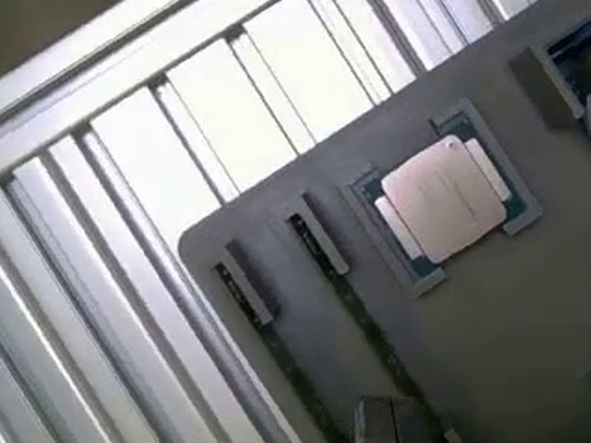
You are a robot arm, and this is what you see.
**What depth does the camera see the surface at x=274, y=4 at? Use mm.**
318mm

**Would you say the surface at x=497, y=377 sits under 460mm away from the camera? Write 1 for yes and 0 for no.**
1

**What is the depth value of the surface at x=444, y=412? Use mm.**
307mm

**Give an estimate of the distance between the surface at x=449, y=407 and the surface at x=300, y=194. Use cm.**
11.0cm

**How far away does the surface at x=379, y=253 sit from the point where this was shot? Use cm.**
30.7cm

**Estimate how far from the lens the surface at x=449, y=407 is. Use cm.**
30.8cm

